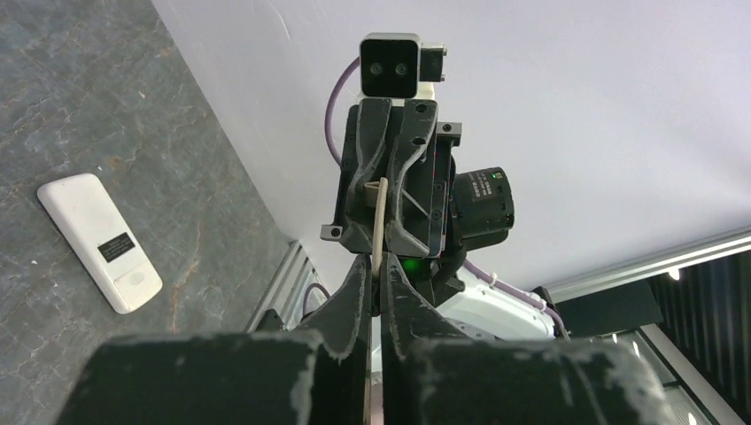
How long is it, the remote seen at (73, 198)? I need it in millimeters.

About 132 mm.

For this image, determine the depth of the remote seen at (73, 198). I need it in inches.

About 13.2 in.

